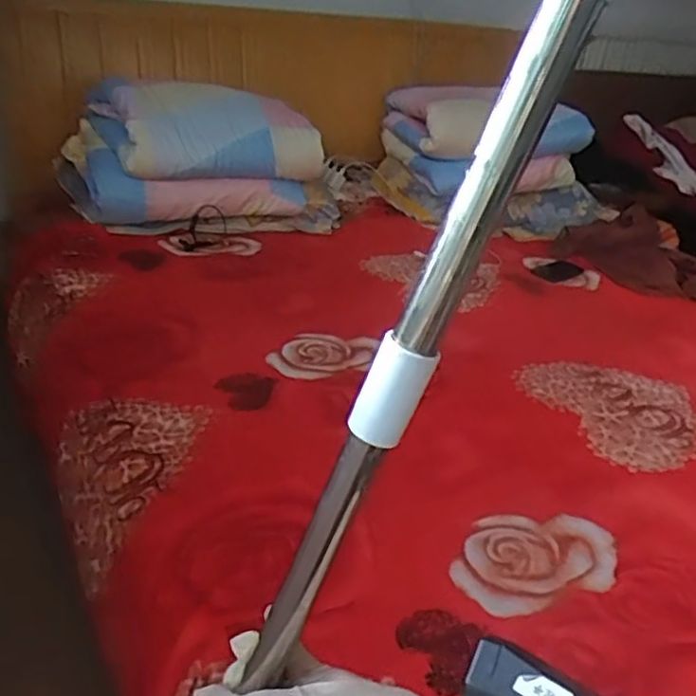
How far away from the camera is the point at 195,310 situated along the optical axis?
4.258 ft

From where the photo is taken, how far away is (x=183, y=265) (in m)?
1.492

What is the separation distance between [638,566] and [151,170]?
1.172m

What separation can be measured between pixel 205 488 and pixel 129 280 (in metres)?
0.623

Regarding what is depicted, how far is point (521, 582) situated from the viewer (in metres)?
0.808

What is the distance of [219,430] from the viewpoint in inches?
40.56

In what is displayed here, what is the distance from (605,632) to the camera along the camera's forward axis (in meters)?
0.757

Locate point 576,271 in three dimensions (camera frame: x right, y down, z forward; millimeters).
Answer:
(545, -182, 1675)

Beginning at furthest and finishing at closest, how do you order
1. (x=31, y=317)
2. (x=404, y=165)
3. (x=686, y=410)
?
(x=404, y=165), (x=31, y=317), (x=686, y=410)

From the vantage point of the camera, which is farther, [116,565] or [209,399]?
[209,399]

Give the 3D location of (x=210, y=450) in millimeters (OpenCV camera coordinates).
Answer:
(-194, 146, 992)

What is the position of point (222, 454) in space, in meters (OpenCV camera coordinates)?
(-0.177, 0.150, 0.988)

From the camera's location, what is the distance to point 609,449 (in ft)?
3.502

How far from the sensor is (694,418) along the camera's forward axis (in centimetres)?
117.1

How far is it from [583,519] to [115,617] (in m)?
0.589

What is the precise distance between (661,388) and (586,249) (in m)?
0.557

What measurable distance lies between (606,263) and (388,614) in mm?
1202

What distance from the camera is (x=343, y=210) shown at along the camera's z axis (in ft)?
5.891

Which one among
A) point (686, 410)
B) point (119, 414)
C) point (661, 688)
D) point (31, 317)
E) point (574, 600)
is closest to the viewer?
point (661, 688)

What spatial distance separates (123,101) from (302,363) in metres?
0.785

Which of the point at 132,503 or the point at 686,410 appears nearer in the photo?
the point at 132,503

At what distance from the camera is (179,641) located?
0.715 meters

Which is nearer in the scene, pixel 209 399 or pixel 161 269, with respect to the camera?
pixel 209 399
